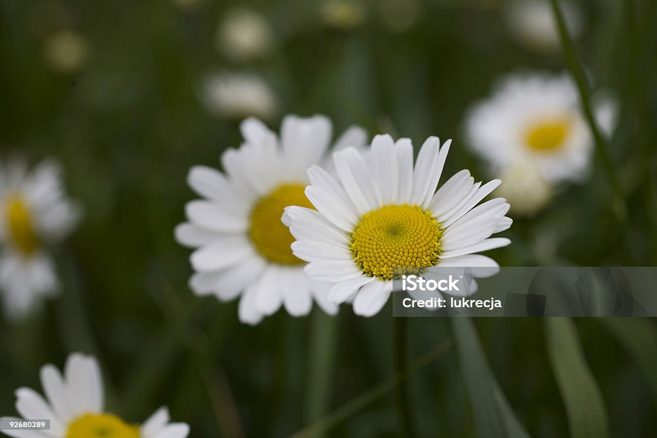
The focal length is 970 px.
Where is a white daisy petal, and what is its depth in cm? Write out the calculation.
Location: (428, 170)
Opposite edges: (418, 204), (436, 137)
Span in pixels = √((436 − 418)² + (204 − 137)²) = 69 px
Physical span ≈ 1.3 cm
Distance = focal length × physical span / span in pixels = 970 × 1.3 / 69 = 18.3 cm
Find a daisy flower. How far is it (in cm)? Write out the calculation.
Location: (391, 220)
Opposite edges: (296, 238), (503, 200)
Span in pixels = √((503 − 296)² + (238 − 200)²) = 210 px
Physical span ≈ 3.7 cm
Distance = focal length × physical span / span in pixels = 970 × 3.7 / 210 = 17.1 cm
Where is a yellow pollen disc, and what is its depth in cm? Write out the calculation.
Location: (395, 240)
Opposite edges: (351, 250), (439, 230)
Span in pixels = √((439 − 351)² + (250 − 230)²) = 90 px
Physical span ≈ 1.6 cm
Distance = focal length × physical span / span in pixels = 970 × 1.6 / 90 = 17.2 cm
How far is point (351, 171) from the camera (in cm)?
17.7
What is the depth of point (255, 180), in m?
0.211
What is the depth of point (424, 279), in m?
0.167
